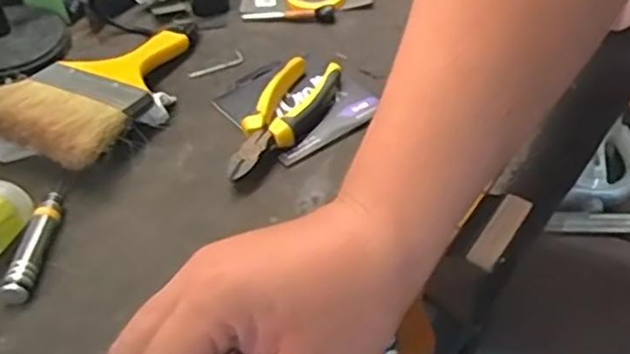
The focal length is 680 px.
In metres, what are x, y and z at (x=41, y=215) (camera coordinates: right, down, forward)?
(-0.192, 0.027, 0.495)

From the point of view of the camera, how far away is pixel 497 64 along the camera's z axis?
29.8 cm

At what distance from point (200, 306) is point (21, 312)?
0.752ft

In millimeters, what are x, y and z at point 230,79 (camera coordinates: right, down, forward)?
(-77, -89, 626)

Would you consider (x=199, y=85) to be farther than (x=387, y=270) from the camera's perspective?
Yes

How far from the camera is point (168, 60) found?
639 mm

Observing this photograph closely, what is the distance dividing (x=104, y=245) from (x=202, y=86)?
0.627 feet

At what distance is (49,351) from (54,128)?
167 millimetres

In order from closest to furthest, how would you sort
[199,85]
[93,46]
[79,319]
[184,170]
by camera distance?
[79,319] < [184,170] < [199,85] < [93,46]

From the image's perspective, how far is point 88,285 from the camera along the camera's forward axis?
0.46 m

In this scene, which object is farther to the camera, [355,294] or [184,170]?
[184,170]

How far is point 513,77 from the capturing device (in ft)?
0.98

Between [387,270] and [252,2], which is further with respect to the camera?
[252,2]

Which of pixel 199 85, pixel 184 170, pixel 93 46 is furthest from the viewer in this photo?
pixel 93 46

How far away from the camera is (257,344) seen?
281 mm

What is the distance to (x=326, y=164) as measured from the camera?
533 mm

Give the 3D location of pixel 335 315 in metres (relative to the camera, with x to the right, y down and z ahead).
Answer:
(0.009, 0.056, 0.277)

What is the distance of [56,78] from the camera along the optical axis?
1.895 feet

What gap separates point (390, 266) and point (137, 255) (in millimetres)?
247

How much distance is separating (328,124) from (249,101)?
0.264ft

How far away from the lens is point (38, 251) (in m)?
0.47

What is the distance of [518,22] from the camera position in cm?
29.6

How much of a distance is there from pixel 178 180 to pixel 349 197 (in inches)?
9.82
